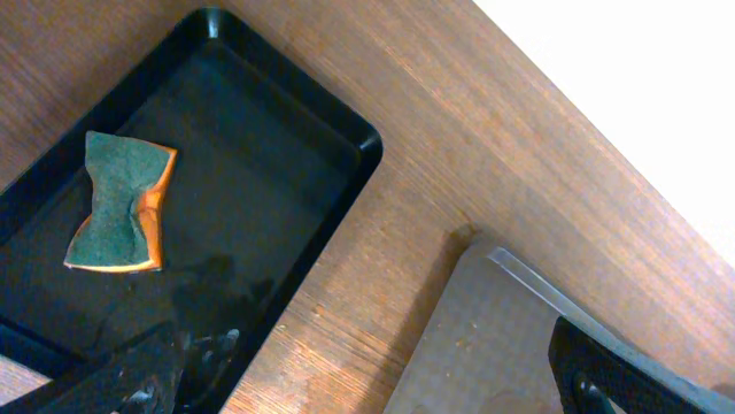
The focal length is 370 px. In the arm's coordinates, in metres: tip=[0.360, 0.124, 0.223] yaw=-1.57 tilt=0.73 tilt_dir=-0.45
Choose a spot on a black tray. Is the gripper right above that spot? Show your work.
Black tray: pixel (279, 148)
Spot straight below the gripper: (264, 296)
Error right in the image ~ 0.006 m
Error up in the image ~ 0.128 m
Image right, in the arm's axes = (cos(yaw), sin(yaw)) = (cos(-1.57), sin(-1.57)) = (0.001, -1.000)
Image up, in the arm's axes = (-sin(yaw), cos(yaw)) = (1.000, 0.001)
Move = error right * image right + error up * image up = 0.006 * (0.001, -1.000) + 0.128 * (1.000, 0.001) = (0.128, -0.006) m
Goal = tip + move = (0.360, 0.124) + (0.128, -0.006) = (0.488, 0.118) m
Distance to move = sqrt(0.128**2 + (-0.006)**2) = 0.128 m
Lined up (within 0.02 m)? 0.128 >= 0.02, so no
